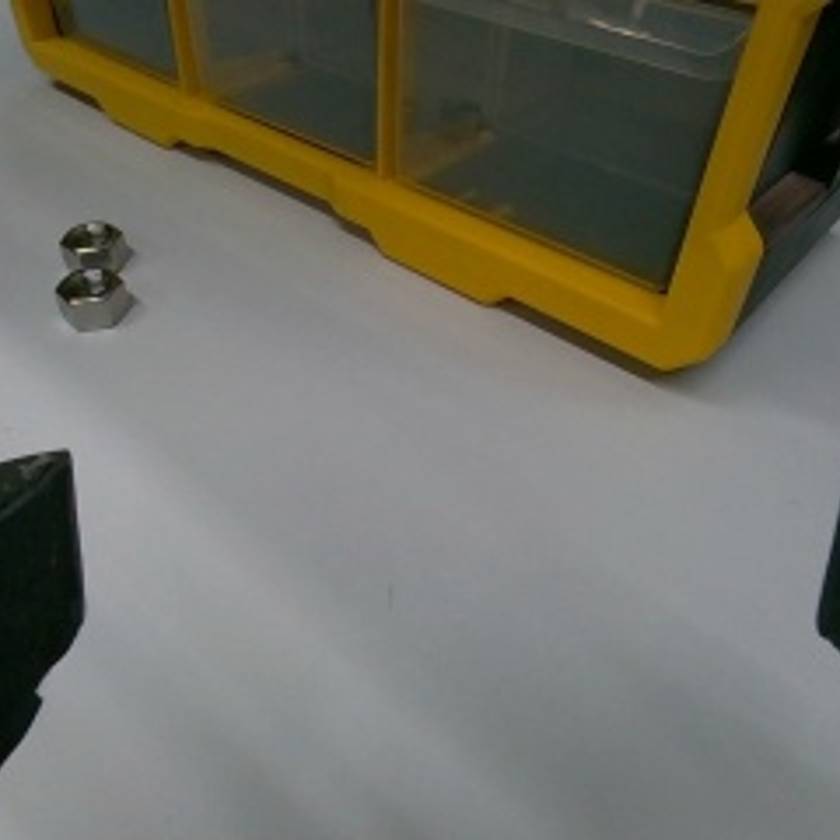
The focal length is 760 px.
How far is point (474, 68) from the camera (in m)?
0.237
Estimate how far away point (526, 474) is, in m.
0.213
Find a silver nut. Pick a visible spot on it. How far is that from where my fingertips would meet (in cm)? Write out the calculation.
Where the fingertips would meet: at (434, 465), depth ≈ 11.2 cm
Silver nut: at (92, 299), depth ≈ 25.4 cm
Forward = object depth - fingertip depth = 25.4 - 11.2 = 14.2 cm
Right of the fingertips ≈ -10.3 cm
Down from the fingertips ≈ -4.7 cm
Distance = sqrt(forward^2 + right^2 + down^2) = sqrt(14.2^2 + (-10.3)^2 + (-4.7)^2) = 18.2 cm
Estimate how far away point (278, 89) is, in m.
0.307
